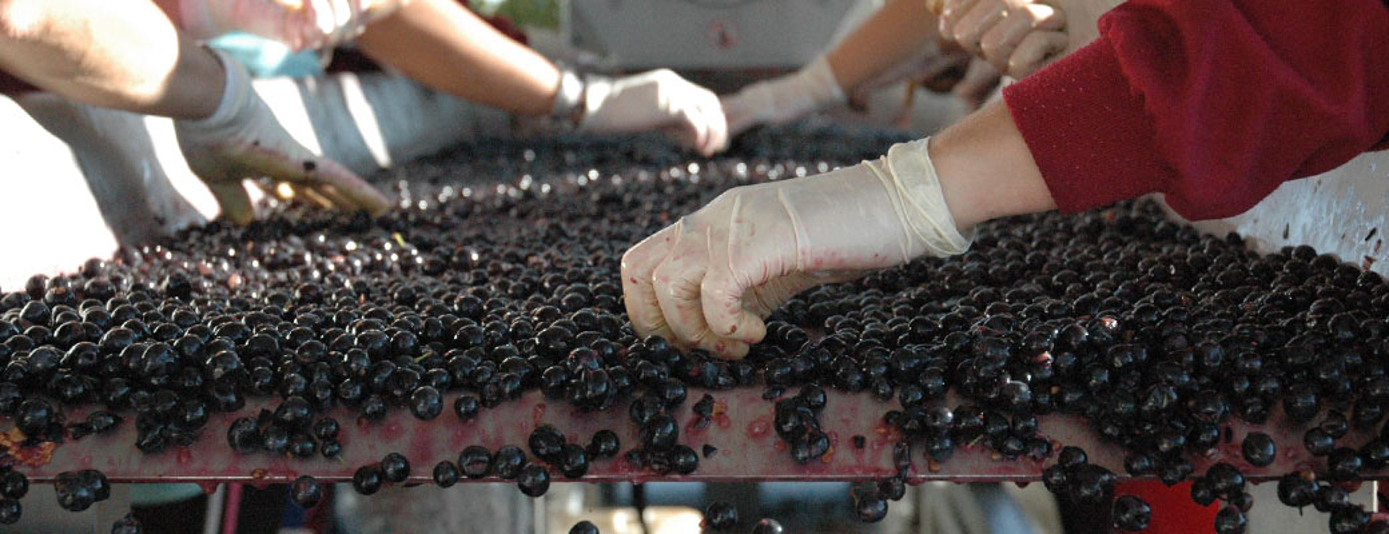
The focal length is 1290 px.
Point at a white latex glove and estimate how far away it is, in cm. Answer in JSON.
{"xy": [784, 248], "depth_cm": 68.7}
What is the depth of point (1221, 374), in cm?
62.4
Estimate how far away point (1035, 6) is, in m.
0.94
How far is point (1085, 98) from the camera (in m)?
0.65
